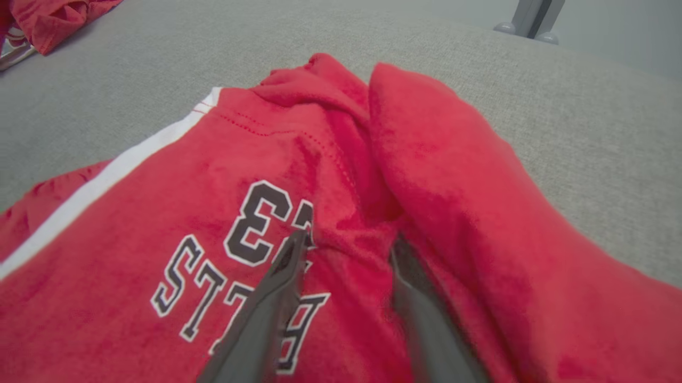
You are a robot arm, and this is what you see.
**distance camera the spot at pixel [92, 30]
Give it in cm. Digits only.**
28.1

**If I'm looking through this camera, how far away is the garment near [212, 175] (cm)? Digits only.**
9.8

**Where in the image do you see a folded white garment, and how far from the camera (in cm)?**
Not in frame.

